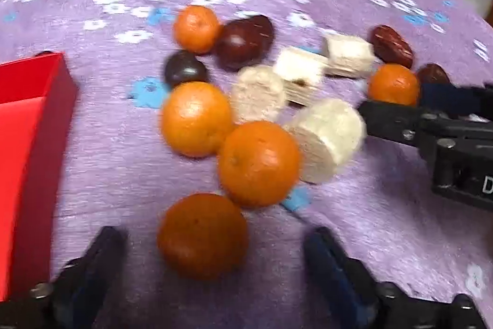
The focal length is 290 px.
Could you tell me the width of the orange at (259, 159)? Probably around 0.033 meters.
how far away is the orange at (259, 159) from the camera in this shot About 0.109 meters from the camera.
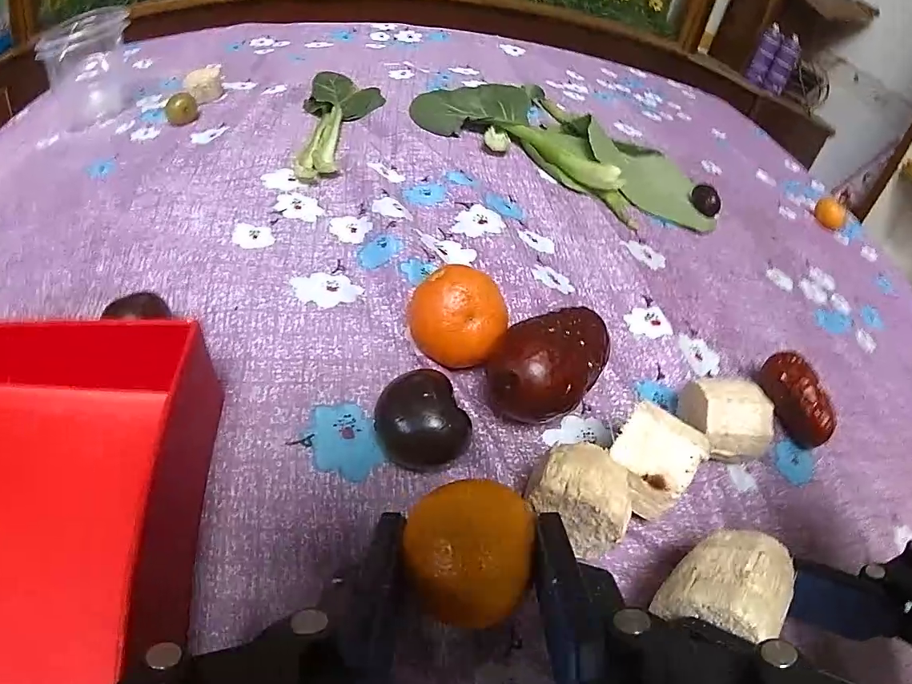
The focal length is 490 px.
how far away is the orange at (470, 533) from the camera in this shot About 0.101 meters from the camera.
